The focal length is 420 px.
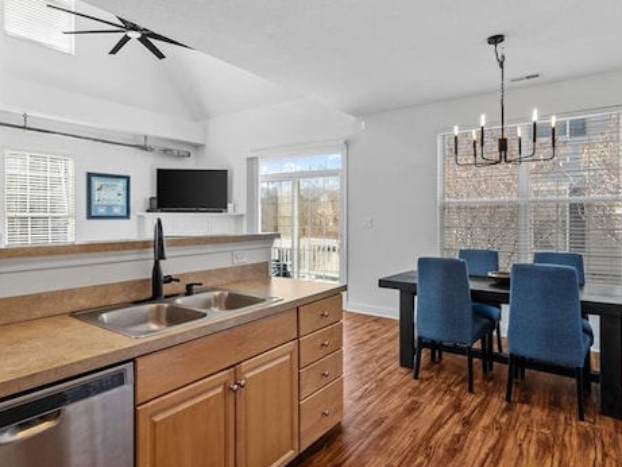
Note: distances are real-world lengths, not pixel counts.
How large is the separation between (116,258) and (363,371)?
232 centimetres

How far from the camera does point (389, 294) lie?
210 inches

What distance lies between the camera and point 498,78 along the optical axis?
13.5ft

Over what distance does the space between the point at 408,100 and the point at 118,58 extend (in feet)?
12.8

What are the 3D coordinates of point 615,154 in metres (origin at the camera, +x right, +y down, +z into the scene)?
(2.81, -0.74, 4.06)

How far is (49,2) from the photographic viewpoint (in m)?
4.79

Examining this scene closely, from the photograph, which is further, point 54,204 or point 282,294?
point 54,204

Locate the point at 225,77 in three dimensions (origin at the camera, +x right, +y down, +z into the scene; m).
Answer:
(-1.27, -2.32, 6.04)

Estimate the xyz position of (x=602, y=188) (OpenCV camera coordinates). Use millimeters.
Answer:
(2721, -432, 4111)

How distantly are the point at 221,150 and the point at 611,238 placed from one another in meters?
5.30

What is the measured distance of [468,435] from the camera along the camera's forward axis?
255 centimetres

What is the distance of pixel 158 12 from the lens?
2.66 meters

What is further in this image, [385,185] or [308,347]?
[385,185]

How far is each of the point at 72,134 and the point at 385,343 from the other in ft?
16.0

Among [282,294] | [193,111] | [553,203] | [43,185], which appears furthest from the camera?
[193,111]

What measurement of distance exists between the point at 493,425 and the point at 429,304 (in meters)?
0.89

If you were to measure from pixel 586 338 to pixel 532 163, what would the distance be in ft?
6.67

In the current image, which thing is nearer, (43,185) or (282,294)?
(282,294)

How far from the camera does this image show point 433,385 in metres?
3.25

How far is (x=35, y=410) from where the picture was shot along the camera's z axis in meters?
1.07

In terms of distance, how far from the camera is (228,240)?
2465 mm

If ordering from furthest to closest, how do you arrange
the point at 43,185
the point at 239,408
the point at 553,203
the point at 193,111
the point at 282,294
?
the point at 193,111 → the point at 43,185 → the point at 553,203 → the point at 282,294 → the point at 239,408

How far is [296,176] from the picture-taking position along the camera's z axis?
242 inches
